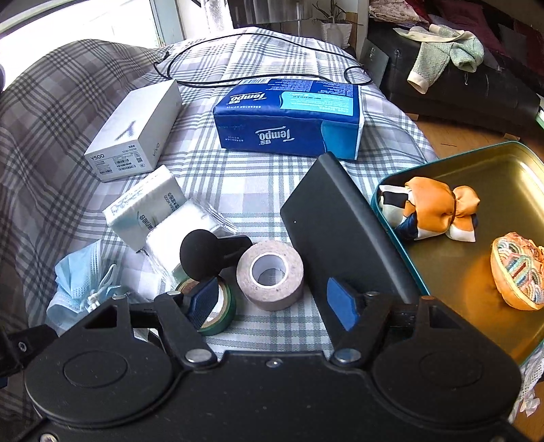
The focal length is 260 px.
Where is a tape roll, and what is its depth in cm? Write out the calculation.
Location: (269, 270)
Opposite edges: (270, 240), (270, 310)
Apparent span = 310 - 240 = 70 px
Actual span ≈ 5.1 cm
Distance from the camera = focal length · actual span / apparent span = 260 · 5.1 / 70 = 18.9 cm
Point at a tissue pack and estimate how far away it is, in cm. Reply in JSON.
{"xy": [272, 115], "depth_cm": 23.8}
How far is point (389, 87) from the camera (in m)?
0.838
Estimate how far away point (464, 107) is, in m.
0.809
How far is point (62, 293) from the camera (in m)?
0.155
